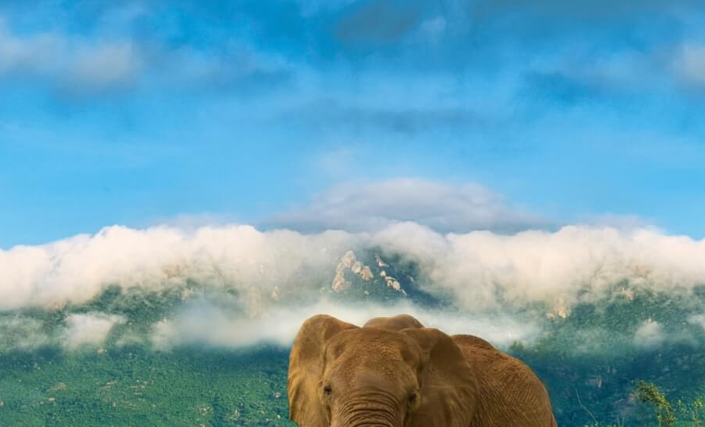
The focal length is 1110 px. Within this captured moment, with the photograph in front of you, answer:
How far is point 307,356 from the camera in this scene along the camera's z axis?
17.3 meters

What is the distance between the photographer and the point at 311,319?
57.9 ft

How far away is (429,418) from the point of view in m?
16.2

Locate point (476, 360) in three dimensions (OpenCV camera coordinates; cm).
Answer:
(212, 252, 1881)

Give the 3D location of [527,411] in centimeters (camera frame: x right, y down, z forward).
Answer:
(298, 339, 1871)

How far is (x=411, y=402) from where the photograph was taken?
16004mm

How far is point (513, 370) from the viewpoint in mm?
19050

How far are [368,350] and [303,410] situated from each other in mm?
1746

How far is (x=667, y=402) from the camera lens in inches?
1764

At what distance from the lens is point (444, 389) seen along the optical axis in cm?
1664

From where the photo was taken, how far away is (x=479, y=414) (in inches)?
704

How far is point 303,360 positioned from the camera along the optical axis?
684 inches

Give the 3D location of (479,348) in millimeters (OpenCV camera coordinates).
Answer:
(2242, 2391, 19436)
